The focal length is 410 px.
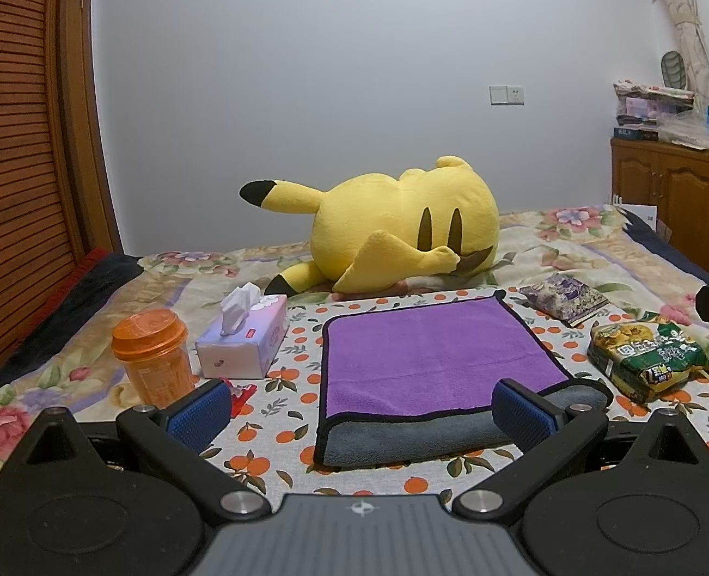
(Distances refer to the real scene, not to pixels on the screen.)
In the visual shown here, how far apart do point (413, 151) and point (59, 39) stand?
1.492 meters

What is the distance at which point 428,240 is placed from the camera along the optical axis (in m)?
0.772

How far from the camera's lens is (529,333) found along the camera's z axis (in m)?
0.536

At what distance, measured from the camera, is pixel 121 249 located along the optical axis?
183.9 centimetres

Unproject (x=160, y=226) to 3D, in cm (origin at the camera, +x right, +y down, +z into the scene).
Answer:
(-98.0, -30.9, 187.2)

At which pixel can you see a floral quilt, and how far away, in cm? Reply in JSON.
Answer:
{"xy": [568, 244], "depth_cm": 93.0}

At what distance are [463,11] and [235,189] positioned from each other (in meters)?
1.369

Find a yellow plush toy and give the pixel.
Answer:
(393, 227)

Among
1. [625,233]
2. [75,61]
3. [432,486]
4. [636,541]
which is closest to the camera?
[636,541]

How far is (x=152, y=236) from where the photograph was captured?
1890mm

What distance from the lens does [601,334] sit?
17.10 inches

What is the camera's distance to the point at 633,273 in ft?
2.363

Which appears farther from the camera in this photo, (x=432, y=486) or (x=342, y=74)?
(x=342, y=74)

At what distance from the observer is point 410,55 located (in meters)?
1.596

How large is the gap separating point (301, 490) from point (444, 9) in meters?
1.929

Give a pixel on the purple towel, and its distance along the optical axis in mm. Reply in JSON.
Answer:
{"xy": [437, 348], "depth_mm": 536}

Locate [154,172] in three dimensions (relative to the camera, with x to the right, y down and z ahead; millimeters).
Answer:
(-985, -566, 1770)

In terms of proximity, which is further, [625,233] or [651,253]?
[625,233]

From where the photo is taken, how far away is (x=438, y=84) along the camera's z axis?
1.644 metres

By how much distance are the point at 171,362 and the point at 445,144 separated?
5.473 ft
